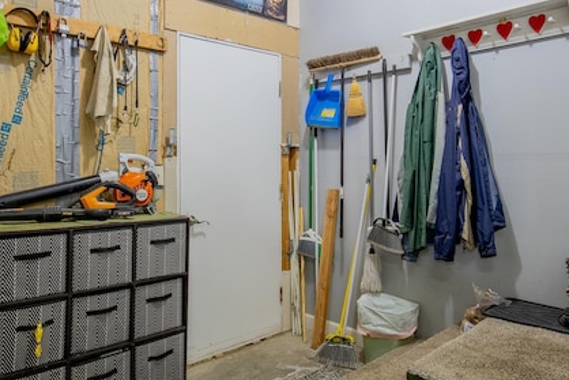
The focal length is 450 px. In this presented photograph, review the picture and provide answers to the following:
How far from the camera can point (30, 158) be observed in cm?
234

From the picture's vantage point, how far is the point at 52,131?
2402mm

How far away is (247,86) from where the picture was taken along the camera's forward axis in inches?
125

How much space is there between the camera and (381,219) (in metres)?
2.79

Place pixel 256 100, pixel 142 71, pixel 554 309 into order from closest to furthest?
1. pixel 554 309
2. pixel 142 71
3. pixel 256 100

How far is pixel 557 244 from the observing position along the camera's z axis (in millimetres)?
2228

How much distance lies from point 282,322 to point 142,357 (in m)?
1.34

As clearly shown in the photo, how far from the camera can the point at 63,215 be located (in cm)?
218

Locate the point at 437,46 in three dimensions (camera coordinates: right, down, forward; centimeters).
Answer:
(91, -85, 258)

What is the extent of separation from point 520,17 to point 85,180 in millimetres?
2458

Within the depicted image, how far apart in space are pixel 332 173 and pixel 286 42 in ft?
3.53

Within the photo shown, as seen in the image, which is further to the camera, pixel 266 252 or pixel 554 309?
pixel 266 252

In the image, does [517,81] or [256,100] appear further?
[256,100]

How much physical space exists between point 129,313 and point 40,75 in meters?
1.31

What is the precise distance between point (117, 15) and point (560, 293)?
9.33ft

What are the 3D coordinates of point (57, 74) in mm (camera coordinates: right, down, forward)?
(-1203, -619, 2408)

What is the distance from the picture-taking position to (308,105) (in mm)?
3346

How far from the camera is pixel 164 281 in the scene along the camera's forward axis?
2.42 meters

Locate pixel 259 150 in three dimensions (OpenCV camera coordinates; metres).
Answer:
(-0.18, -0.29, 3.27)

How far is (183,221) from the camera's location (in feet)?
8.09

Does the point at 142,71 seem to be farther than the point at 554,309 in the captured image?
Yes

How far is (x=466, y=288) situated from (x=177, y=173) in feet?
6.16

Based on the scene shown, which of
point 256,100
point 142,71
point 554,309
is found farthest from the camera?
point 256,100
